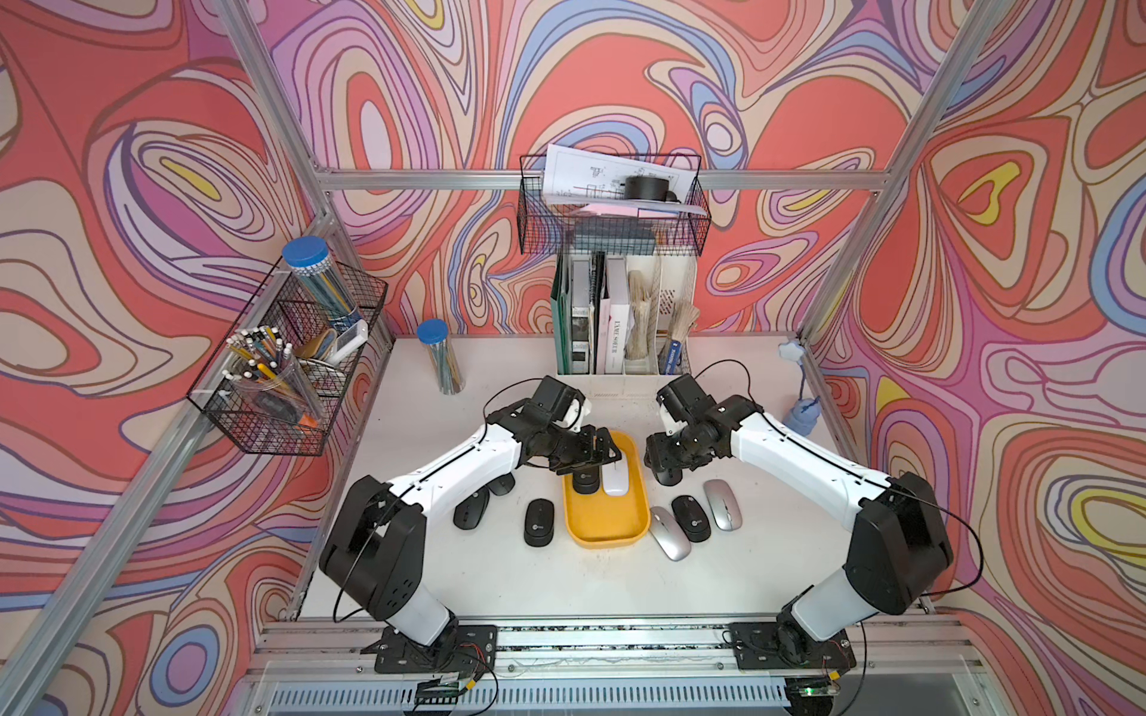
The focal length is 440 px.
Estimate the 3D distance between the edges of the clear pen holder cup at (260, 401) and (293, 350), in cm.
9.5
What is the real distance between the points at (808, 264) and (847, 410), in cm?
37.8
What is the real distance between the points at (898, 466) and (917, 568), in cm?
55.9
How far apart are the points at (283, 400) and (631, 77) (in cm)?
81.1
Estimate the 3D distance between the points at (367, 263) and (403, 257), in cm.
8.7
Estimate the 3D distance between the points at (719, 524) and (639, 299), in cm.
52.7
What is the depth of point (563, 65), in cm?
78.0
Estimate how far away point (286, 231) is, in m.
0.843
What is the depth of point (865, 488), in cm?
47.2
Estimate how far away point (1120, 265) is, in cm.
53.5
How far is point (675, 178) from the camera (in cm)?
87.9
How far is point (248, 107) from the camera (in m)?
0.748
